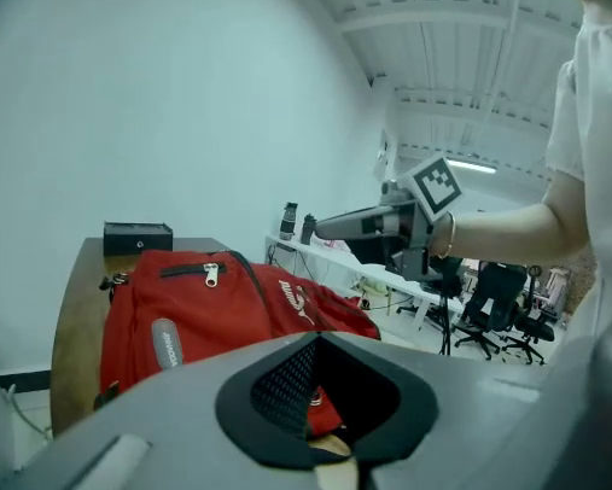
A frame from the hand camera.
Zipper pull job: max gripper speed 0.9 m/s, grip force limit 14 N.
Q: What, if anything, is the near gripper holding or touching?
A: Looks like a tan strap or strip at its jaws, but not clear
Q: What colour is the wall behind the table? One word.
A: White
Q: i need the depth for the spot at pixel (165, 149)
A: 60.1 cm
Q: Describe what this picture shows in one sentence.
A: A wrist-camera view of a red backpack on a wooden table, with a black box behind it, a person's arm with a second gripper carrying a square marker, and office chairs and a long white desk in the background.
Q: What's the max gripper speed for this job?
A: 0.9 m/s
Q: Tell me how far into the scene the backpack near (200, 303) sits, measured from the camera.
A: 19.1 cm
Q: Check whether the distance from the camera to the spot at pixel (181, 173) is below 31 cm. Write 1 for yes and 0 for no.
A: 0
